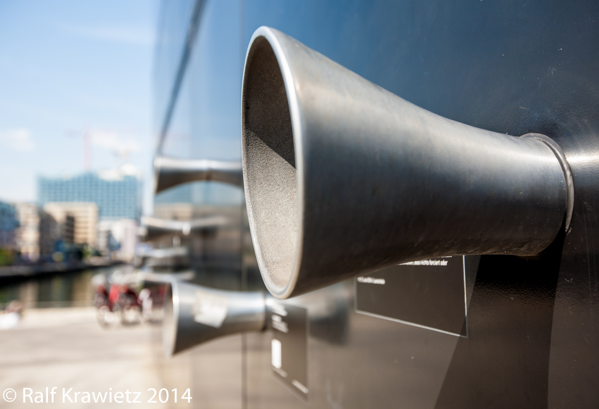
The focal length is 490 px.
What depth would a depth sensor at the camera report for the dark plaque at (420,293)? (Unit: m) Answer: About 0.708 m.
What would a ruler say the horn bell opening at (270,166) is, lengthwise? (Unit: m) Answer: About 0.278 m, I think.
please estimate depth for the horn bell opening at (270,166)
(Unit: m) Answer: 0.530 m or so.
